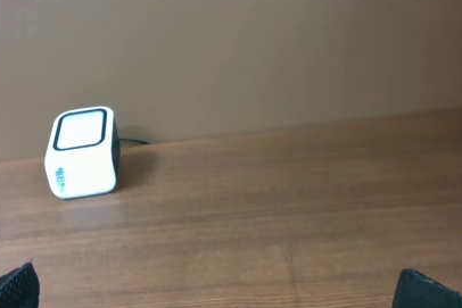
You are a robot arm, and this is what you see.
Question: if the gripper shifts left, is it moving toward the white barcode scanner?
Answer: Yes

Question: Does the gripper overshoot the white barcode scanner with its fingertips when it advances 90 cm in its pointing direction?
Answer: Yes

